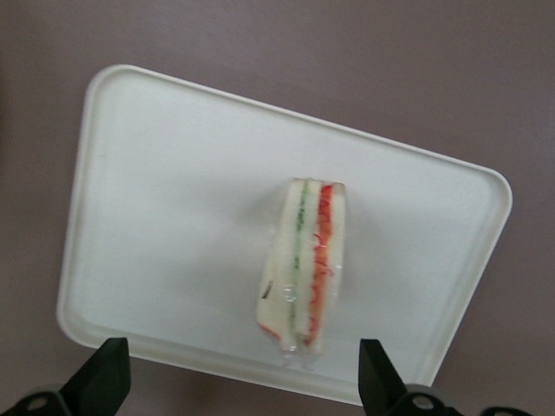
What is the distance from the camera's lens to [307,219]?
0.302m

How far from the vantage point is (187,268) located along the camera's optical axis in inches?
14.45

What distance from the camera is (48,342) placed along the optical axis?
0.383 meters

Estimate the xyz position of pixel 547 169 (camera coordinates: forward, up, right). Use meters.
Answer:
(0.353, 0.035, 0.245)

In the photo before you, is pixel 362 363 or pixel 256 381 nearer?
pixel 362 363

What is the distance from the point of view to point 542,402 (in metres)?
0.415

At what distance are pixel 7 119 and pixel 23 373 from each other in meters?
0.254

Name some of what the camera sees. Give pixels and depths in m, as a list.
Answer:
- tray [174, 204]: 0.352 m
- sandwich [304, 268]: 0.290 m

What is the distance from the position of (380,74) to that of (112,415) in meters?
0.307

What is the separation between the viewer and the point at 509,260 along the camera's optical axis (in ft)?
1.227

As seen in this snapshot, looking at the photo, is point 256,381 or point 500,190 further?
point 256,381

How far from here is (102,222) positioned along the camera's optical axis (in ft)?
1.160

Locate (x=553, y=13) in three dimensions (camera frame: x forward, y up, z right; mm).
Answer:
(323, 159, 225)

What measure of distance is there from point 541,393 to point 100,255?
0.478 m

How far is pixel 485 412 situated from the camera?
98mm

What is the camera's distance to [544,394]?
1.354ft

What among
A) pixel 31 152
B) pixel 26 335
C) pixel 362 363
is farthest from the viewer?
pixel 26 335

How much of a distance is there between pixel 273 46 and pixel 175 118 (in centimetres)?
10.1
